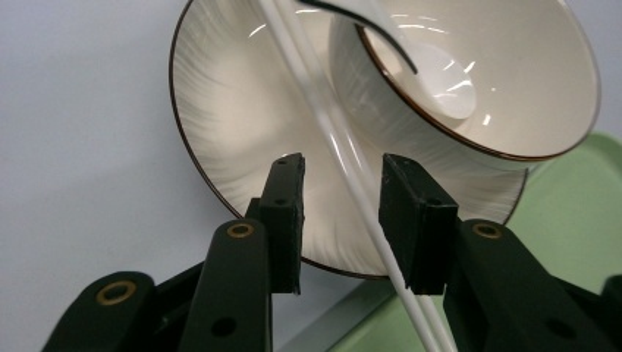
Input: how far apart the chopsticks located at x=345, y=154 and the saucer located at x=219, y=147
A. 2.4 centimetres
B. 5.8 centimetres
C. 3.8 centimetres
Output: B
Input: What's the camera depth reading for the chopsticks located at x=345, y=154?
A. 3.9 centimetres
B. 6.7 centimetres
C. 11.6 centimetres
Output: C
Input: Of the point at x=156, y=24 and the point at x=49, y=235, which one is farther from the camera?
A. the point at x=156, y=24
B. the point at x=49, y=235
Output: A
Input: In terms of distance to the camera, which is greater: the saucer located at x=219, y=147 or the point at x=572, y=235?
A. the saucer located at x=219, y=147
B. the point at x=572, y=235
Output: B
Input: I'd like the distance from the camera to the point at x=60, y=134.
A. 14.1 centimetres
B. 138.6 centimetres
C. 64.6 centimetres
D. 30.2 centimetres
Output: A
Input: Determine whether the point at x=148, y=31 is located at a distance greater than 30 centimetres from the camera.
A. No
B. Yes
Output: A
